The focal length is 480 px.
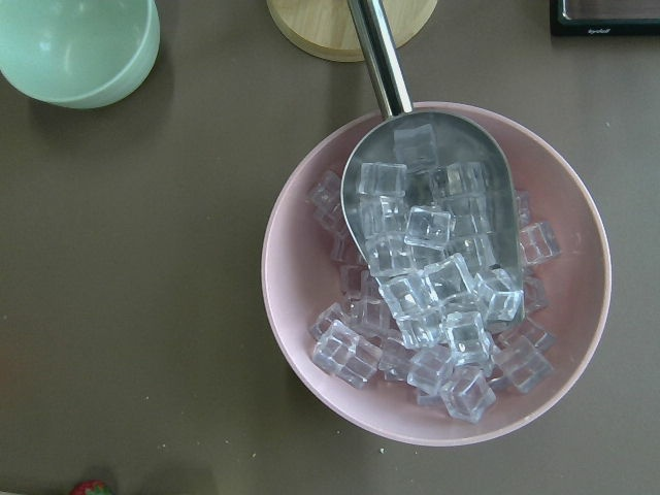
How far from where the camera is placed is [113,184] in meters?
0.411

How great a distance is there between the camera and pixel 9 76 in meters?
0.372

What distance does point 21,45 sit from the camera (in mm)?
389

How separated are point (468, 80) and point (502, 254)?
177 mm

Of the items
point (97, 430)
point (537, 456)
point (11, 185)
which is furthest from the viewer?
point (11, 185)

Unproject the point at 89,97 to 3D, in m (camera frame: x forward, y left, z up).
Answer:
(0.361, 0.183, 0.113)

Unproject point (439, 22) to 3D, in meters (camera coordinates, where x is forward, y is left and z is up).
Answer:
(0.397, -0.090, 0.187)

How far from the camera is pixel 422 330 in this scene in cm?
28.4

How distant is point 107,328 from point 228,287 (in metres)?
0.107

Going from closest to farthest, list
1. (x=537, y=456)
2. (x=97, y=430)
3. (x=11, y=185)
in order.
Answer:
1. (x=537, y=456)
2. (x=97, y=430)
3. (x=11, y=185)

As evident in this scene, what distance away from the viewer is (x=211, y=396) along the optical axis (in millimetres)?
378

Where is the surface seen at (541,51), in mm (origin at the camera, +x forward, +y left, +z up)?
(384, -170, 157)

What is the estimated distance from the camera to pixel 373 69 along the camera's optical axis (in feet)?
0.888

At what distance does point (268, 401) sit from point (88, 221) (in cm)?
21.7

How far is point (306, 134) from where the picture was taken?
0.397 meters

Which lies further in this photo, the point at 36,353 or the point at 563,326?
the point at 36,353

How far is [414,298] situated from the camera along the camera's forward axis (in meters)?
0.284

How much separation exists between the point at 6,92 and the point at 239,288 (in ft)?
0.942

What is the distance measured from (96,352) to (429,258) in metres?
0.286

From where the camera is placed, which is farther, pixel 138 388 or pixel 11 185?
pixel 11 185

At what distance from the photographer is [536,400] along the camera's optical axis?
0.269 m

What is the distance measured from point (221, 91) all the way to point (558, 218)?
286 millimetres

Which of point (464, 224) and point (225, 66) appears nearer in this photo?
point (464, 224)
